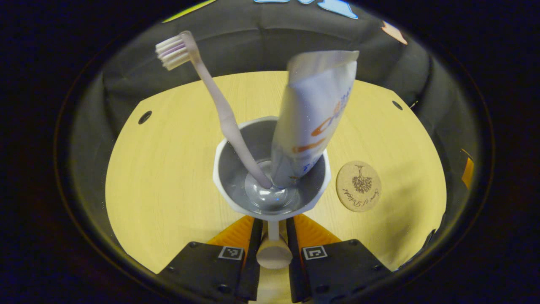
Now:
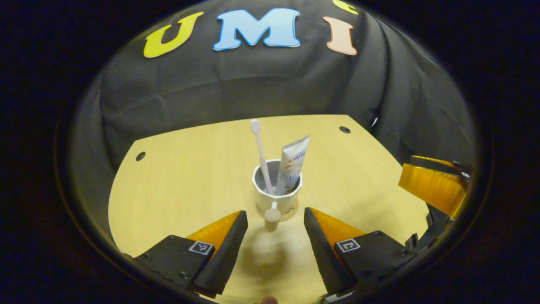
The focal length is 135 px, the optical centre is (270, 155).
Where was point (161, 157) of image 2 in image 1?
[173, 116]
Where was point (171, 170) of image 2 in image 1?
[190, 132]
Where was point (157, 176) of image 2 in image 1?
[166, 143]
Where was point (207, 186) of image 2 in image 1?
hidden
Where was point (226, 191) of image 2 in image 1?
hidden
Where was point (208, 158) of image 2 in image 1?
[254, 113]
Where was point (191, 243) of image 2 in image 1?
on the gripper
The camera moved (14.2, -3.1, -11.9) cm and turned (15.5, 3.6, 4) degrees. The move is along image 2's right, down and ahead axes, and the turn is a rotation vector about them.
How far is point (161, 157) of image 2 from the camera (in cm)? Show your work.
Same point in image 1: (173, 116)
Lens distortion: too large to triangulate
Depth ≈ 39.0 cm
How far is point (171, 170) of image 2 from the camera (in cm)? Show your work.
Same point in image 1: (190, 132)
Lens distortion: too large to triangulate
Depth ≈ 35.0 cm
